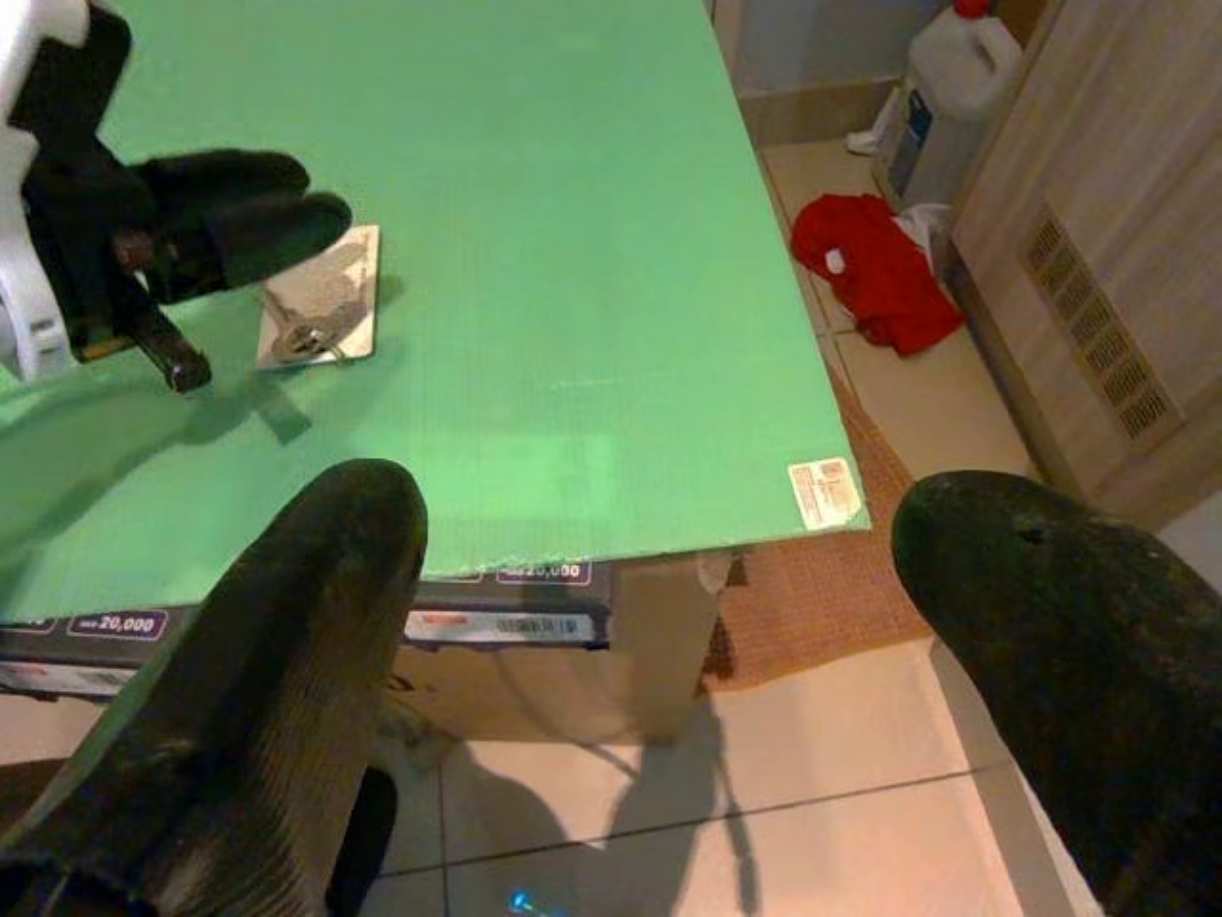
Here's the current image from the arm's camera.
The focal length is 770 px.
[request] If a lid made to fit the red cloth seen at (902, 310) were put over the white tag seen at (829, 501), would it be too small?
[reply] no
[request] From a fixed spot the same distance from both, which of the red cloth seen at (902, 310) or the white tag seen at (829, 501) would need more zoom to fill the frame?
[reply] the white tag
